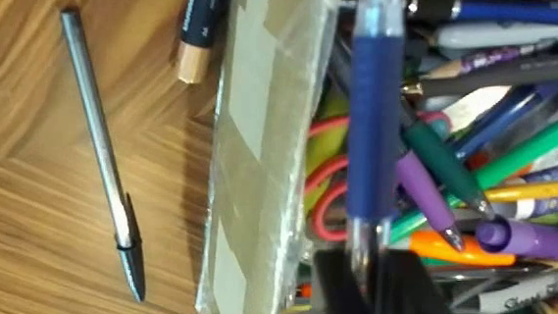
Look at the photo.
Under 10 inches from the camera, the blue pen at (376, 130)? Answer yes or no. yes
Is pixel (241, 100) less than 7.2 inches from the camera? Answer yes or no. no
Depth reading at the cardboard box at (253, 111)? (in inches) about 11 inches
how far away is the black pen at (103, 144) from pixel (278, 93)
(in inches) about 4 inches
Hey, which is nearer the camera, pixel (266, 4) or the black pen at (103, 144)? pixel (266, 4)
Determine whether pixel (205, 27) is located at a distance greater than 24 inches from the camera. Answer yes or no. no
What distance is pixel (268, 264) from the camera at? (in inches) about 10 inches
